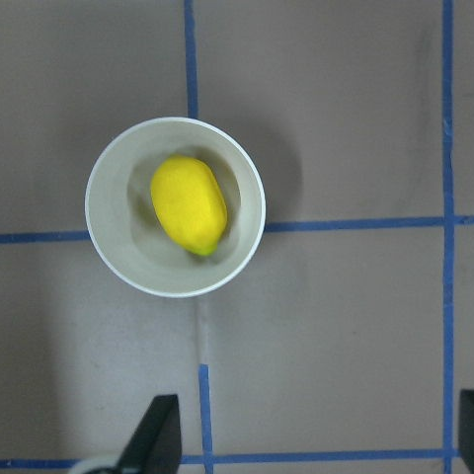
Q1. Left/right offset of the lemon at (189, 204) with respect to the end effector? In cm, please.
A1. 9.3 left

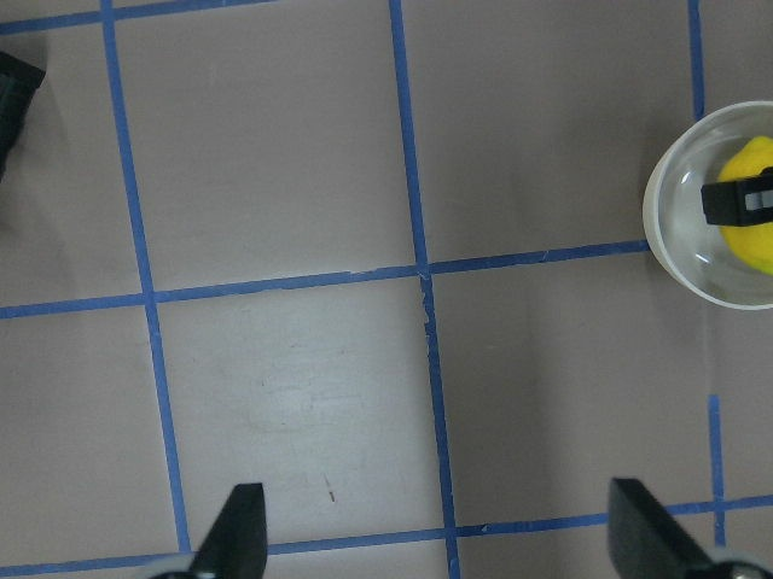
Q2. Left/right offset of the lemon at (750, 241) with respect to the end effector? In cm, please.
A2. 26.0 right

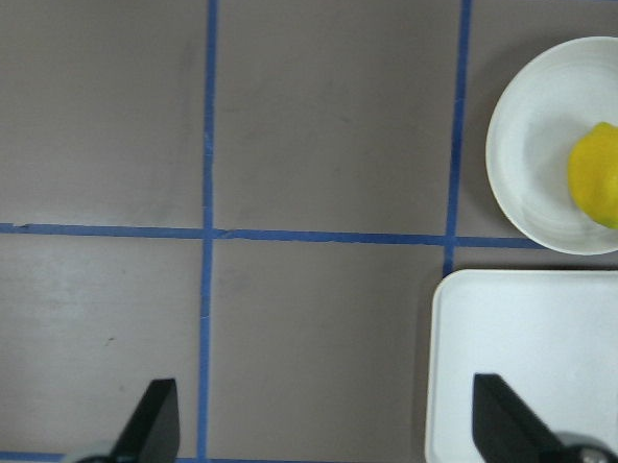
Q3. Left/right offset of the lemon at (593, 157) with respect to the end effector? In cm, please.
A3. 25.6 right

